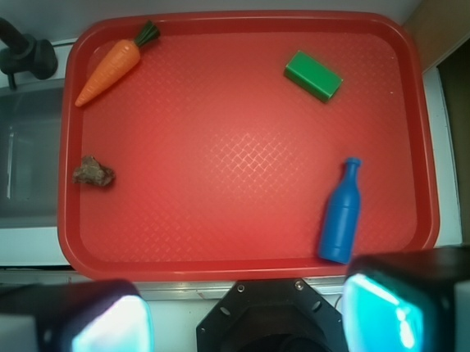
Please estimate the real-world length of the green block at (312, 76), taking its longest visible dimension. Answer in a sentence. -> In the real world, the longest dimension of the green block at (312, 76) is about 0.065 metres.
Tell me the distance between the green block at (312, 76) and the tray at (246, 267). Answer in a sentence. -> The Euclidean distance from the green block at (312, 76) to the tray at (246, 267) measures 0.232 metres.
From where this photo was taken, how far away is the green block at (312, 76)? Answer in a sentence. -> The distance from the camera to the green block at (312, 76) comes out to 0.313 metres.
